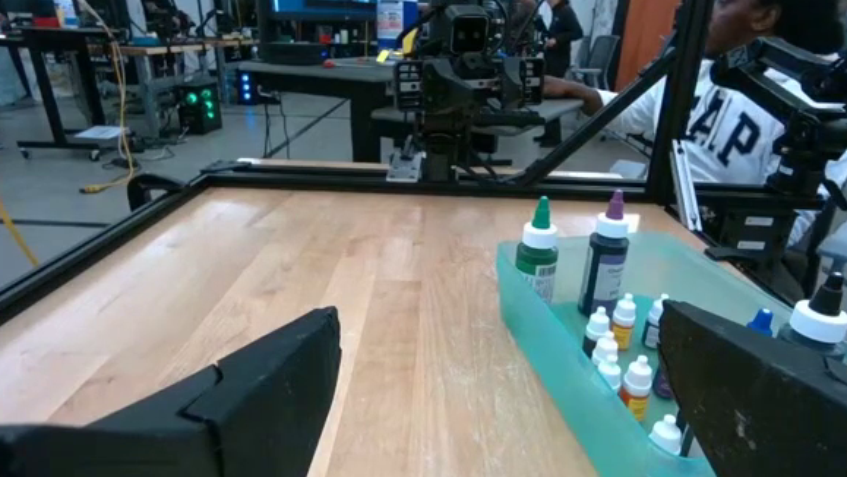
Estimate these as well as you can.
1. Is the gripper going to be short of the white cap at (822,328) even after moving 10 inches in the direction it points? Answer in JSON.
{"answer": false}
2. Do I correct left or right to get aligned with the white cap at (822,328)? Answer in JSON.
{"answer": "right"}
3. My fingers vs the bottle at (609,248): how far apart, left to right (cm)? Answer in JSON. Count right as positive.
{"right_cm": 12.4}
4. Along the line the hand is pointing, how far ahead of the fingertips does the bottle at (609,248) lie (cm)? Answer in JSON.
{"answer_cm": 28.3}
